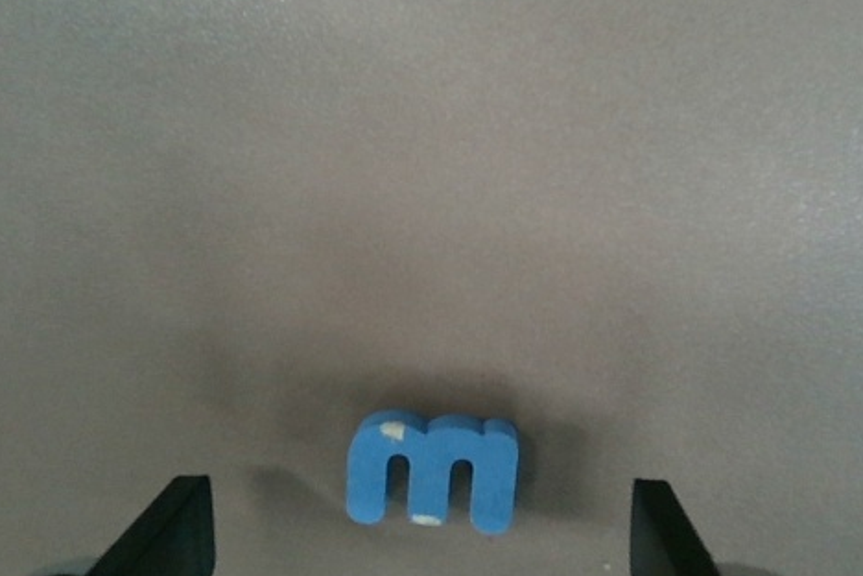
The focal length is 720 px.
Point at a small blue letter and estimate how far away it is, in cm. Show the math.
Position in the image: (437, 444)
Edges: (428, 522), (436, 419)
Apparent size = √((436 - 428)² + (522 - 419)²) = 103 px
Physical size ≈ 2.3 cm
Depth = focal length × physical size / apparent size = 720 × 2.3 / 103 = 16.1 cm
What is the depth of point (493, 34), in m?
0.147
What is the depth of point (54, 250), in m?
0.155
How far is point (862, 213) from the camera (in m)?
0.151
